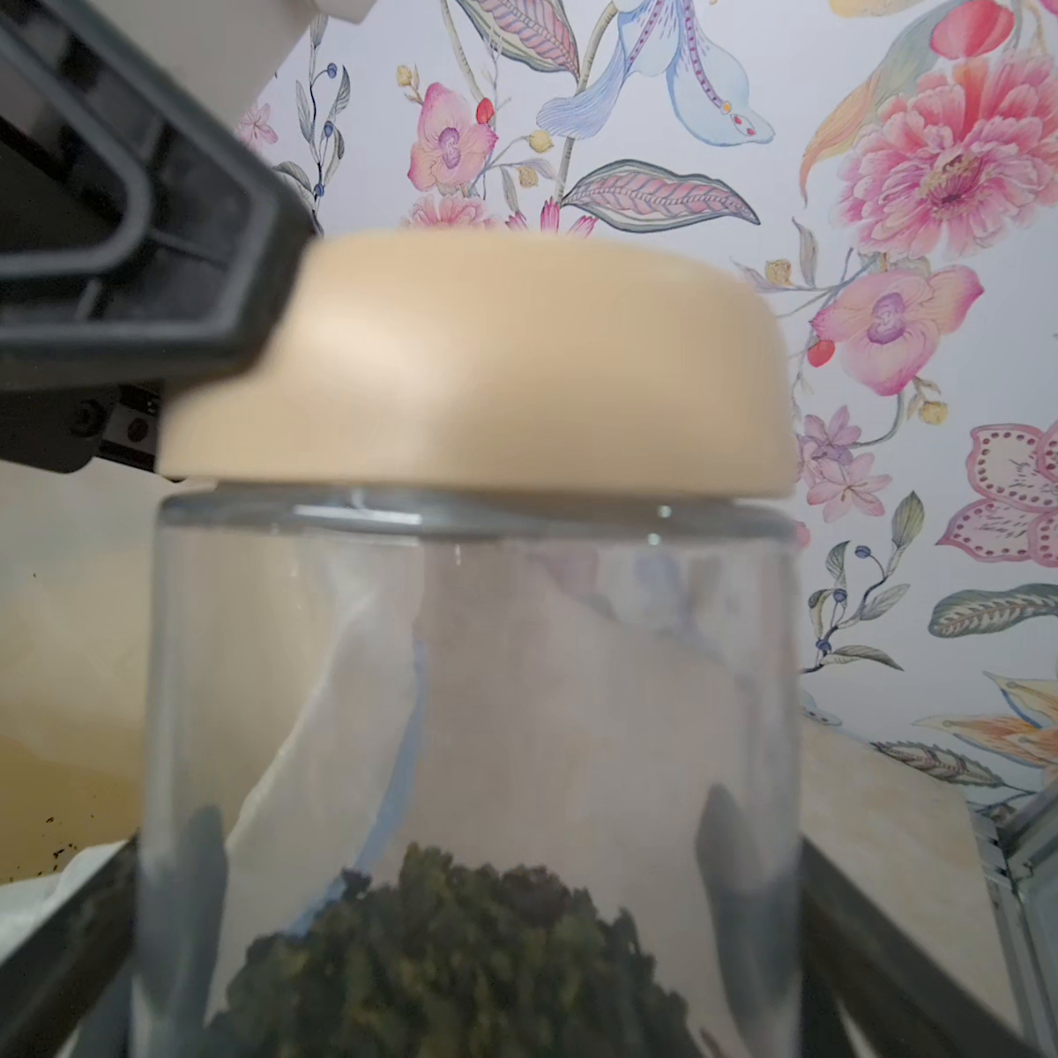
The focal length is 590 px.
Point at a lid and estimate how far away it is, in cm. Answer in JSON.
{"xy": [486, 365], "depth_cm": 5.3}
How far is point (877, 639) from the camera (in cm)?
56.6
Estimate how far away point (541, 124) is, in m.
0.532
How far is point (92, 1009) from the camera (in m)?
0.062
